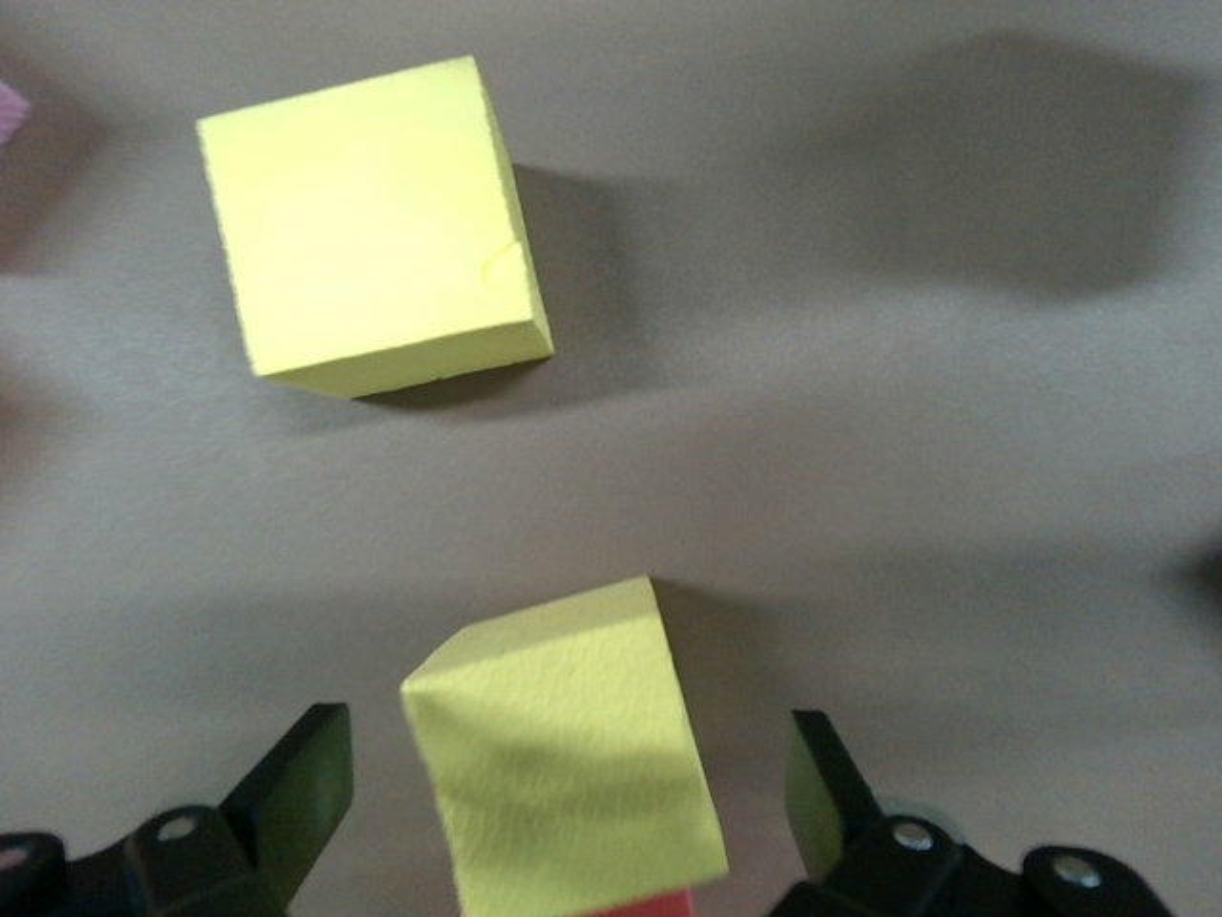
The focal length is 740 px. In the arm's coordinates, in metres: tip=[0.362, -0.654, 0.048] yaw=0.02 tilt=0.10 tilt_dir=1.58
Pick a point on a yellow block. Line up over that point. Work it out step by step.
Yellow block: at (548, 717)
Spot straight below the gripper: (570, 746)
Offset right in the picture ≈ -0.004 m
Offset up in the picture ≈ 0.008 m
Picture right, in the arm's axes = (cos(yaw), sin(yaw)) = (cos(0.02), sin(0.02)) = (1.000, 0.020)
Picture up, in the arm's axes = (-sin(yaw), cos(yaw)) = (-0.020, 1.000)
Move = offset right · picture right + offset up · picture up = -0.004 · (1.000, 0.020) + 0.008 · (-0.020, 1.000) = (-0.004, 0.008) m
New position = tip + move = (0.362, -0.654) + (-0.004, 0.008) = (0.358, -0.646) m
Length of the move = √((-0.004)² + 0.008²) = 0.009 m
Already lined up (within 0.02 m)? 0.009 < 0.02, so yes
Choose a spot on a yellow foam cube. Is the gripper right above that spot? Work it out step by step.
Yellow foam cube: at (367, 195)
Spot straight below the gripper: (570, 746)
Offset right in the picture ≈ -0.043 m
Offset up in the picture ≈ 0.122 m
Picture right, in the arm's axes = (cos(yaw), sin(yaw)) = (cos(0.02), sin(0.02)) = (1.000, 0.020)
Picture up, in the arm's axes = (-sin(yaw), cos(yaw)) = (-0.020, 1.000)
Move = offset right · picture right + offset up · picture up = -0.043 · (1.000, 0.020) + 0.122 · (-0.020, 1.000) = (-0.045, 0.121) m
New position = tip + move = (0.362, -0.654) + (-0.045, 0.121) = (0.317, -0.533) m
Length of the move = √((-0.045)² + 0.121²) = 0.129 m
Lined up (within 0.02 m)? 0.129 ≥ 0.02, so no
